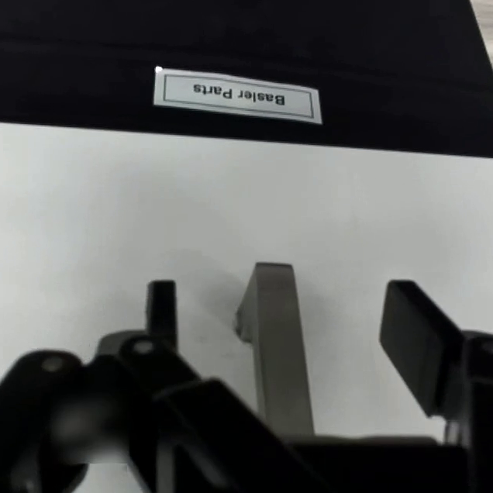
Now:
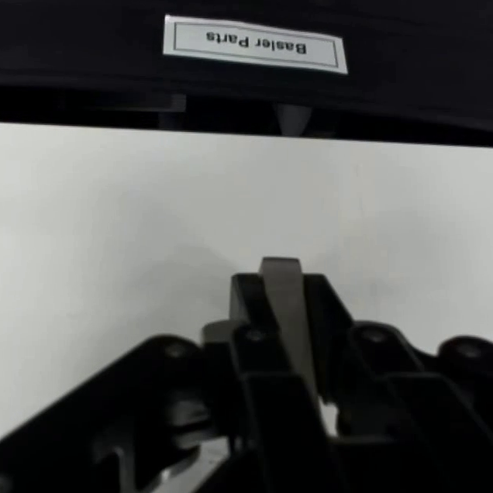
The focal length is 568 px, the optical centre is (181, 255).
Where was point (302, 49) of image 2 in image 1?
[281, 100]
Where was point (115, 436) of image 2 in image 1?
on the gripper
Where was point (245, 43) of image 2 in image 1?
[228, 94]
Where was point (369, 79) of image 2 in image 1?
[341, 129]
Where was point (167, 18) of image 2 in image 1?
[158, 70]
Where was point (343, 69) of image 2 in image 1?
[317, 119]
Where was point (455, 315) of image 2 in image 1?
hidden
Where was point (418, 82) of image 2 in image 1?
[387, 132]
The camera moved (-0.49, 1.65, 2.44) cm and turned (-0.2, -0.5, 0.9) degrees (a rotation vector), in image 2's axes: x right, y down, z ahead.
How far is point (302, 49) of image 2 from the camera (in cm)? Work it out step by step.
Match in image 1: (281, 100)
Lens distortion: small
With the camera's turn undone = (281, 100) rotated by (0.2, 0.5, -0.9) degrees = (284, 96)
Parallax in y = 96 - 49 = 47 px
Pixels from centre = 96 - 255 = -159 px
Depth = (focal length * move down - pixels from centre * move ahead) / parallax = (568 * 1.65 - (-159) * 2.44) / 47 = (937.2 - (-387.96)) / 47 = 1325.16 / 47 = 28.2 cm
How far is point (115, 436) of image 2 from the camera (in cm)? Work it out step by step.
Match in image 1: it moves with the camera, so can't triangulate
Depth: about 9.7 cm
